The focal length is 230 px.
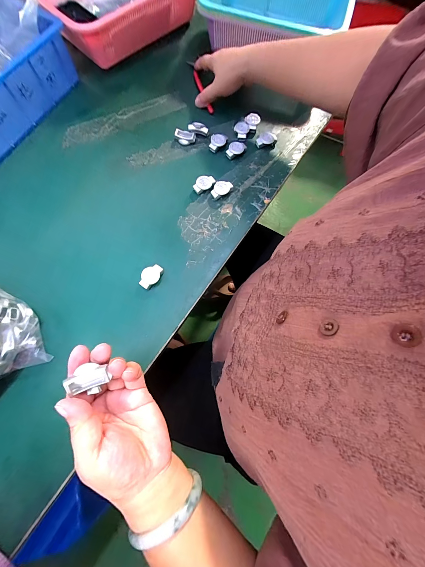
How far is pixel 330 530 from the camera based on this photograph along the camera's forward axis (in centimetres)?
12.2

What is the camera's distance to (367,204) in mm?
180

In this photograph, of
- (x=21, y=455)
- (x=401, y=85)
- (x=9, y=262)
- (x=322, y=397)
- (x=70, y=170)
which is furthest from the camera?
(x=70, y=170)

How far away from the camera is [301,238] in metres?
0.211

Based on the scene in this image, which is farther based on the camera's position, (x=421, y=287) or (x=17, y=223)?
(x=17, y=223)

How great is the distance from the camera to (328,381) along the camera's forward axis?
0.142 meters

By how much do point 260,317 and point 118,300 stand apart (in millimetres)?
216

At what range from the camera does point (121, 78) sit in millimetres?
449

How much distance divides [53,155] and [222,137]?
29.3 centimetres

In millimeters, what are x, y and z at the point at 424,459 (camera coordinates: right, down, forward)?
(99, 82, 109)

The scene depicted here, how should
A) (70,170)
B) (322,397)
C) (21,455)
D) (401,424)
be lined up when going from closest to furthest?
(401,424) → (322,397) → (21,455) → (70,170)

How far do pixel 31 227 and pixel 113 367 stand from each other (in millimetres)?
304

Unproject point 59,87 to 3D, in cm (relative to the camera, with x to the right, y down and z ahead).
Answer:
(-27.2, -34.9, 41.5)

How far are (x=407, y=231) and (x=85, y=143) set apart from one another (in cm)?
47.6

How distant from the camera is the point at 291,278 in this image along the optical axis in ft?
0.661

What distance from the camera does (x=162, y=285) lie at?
1.117 ft

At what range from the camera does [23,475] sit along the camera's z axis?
0.266m

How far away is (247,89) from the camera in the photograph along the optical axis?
39.4 cm

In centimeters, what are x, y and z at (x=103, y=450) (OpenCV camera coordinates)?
(-8.5, 12.9, 18.1)

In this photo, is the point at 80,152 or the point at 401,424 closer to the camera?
the point at 401,424

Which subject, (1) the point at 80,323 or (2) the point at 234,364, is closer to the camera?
(2) the point at 234,364

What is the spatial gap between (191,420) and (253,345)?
0.329 m

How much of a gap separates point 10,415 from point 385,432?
1.262 ft
